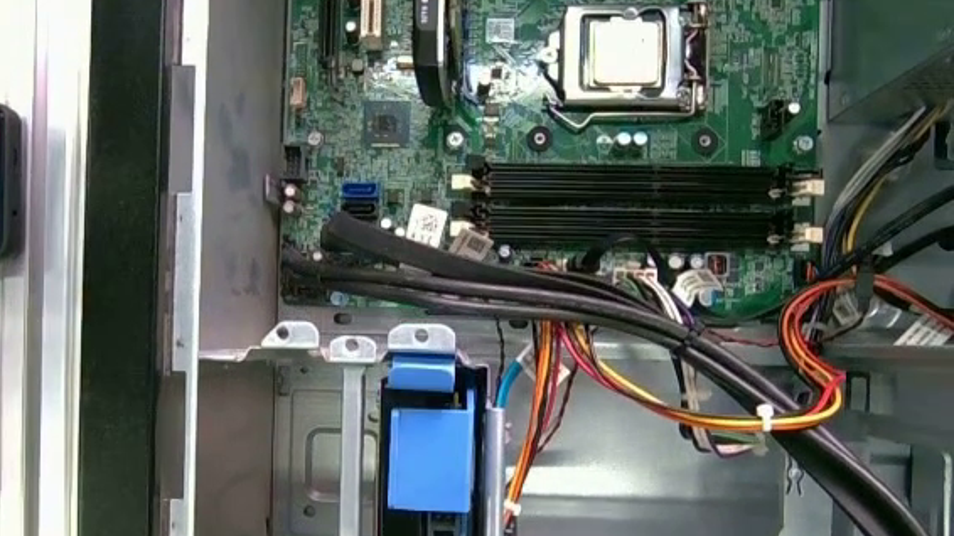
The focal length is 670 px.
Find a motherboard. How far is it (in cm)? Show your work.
Position in the image: (592, 100)
Opposite edges: (285, 123), (820, 123)
Size in pixels = 820 - 285 = 535 px
Actual size ≈ 24.7 cm
Distance = focal length * actual size / size in pixels = 670 * 24.7 / 535 = 30.9 cm
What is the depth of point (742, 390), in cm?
23.3
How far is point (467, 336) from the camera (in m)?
0.310
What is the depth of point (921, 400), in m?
0.229
